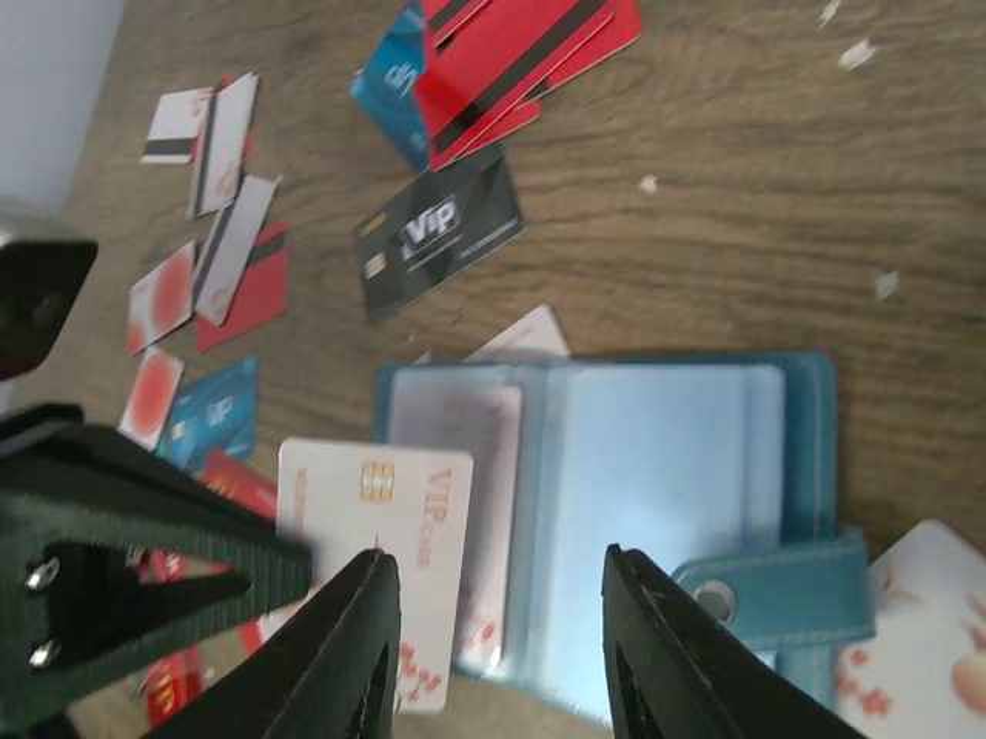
[request] To make space for a caption beside the dark VIP card seen at (456,214), away from the white VIP card seen at (912,681), should the image be padded on the right or left edge?
[reply] left
[request] If the gripper slid straight sideways into the white VIP card seen at (912,681), which side of the white VIP card seen at (912,681), as the camera sees it, would not take the hit, right or left?
[reply] right
